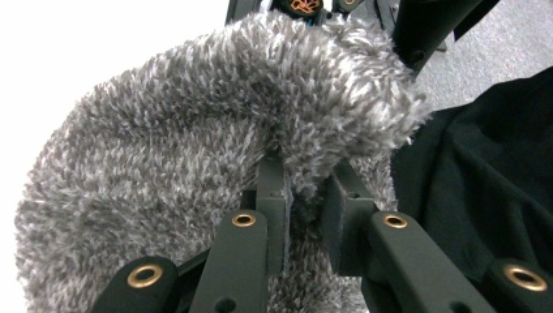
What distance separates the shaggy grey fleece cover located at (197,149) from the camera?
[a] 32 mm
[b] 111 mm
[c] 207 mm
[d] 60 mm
b
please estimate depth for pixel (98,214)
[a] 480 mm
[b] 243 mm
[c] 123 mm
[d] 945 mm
c
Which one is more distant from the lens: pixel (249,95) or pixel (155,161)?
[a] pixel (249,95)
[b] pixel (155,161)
b
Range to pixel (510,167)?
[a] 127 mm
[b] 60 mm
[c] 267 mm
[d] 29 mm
c
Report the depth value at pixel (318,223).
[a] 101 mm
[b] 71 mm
a
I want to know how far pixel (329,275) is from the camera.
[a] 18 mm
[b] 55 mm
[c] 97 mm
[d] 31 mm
c
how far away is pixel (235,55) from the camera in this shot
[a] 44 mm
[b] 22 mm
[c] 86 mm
c
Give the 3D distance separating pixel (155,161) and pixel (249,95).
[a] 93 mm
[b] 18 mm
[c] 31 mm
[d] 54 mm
d
